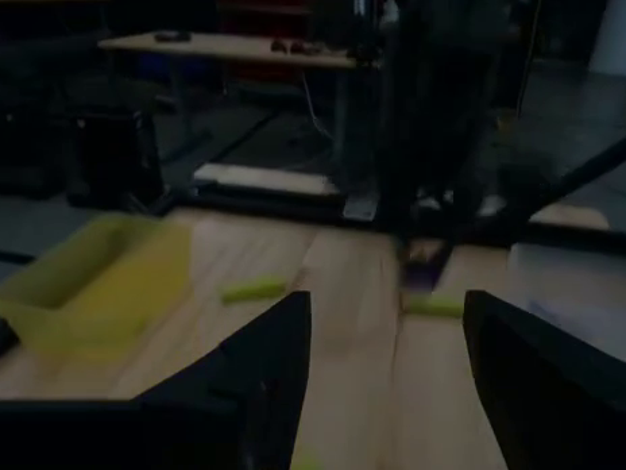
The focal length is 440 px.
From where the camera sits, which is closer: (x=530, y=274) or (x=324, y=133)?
(x=530, y=274)

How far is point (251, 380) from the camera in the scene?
0.064 m

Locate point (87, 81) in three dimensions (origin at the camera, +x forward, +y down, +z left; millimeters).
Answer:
(3329, -1125, 1652)

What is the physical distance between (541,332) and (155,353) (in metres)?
0.453

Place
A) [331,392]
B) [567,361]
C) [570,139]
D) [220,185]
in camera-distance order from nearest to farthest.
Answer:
[567,361] < [331,392] < [220,185] < [570,139]

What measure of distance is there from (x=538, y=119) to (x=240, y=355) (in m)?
3.948

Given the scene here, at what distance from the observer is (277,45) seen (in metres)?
2.771

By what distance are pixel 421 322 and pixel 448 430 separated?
0.466ft

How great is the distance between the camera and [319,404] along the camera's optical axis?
40.7 cm

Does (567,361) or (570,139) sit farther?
(570,139)

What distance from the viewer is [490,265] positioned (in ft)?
1.965

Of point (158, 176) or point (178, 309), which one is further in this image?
point (158, 176)

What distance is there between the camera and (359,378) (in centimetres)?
43.1

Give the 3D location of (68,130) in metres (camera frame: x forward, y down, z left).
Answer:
(2.329, -0.535, 1.248)

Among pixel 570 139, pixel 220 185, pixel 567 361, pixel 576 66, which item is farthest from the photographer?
pixel 576 66

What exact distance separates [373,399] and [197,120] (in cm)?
354.1

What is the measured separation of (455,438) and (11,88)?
10.804ft

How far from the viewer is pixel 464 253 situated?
627mm

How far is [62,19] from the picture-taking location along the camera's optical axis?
123.93 inches

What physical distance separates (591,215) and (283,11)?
10.150 feet

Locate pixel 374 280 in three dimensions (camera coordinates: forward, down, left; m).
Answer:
(0.570, 0.059, -0.081)

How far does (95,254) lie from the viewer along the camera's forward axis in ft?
1.857

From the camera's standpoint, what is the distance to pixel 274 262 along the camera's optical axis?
0.609 m
